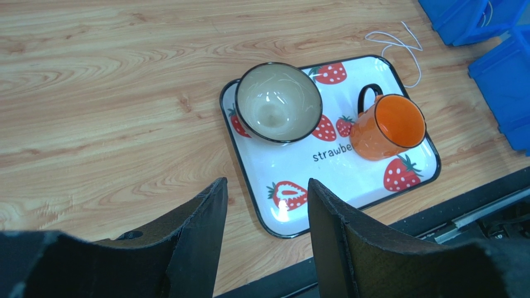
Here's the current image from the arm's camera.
To place the grey ceramic bowl at pixel (278, 99) at the orange mug at pixel (378, 128), the robot would have to move it horizontally to the right in the image.
The vertical direction in the picture that takes the white strawberry tray at pixel (321, 157) to the grey ceramic bowl at pixel (278, 99) is up.
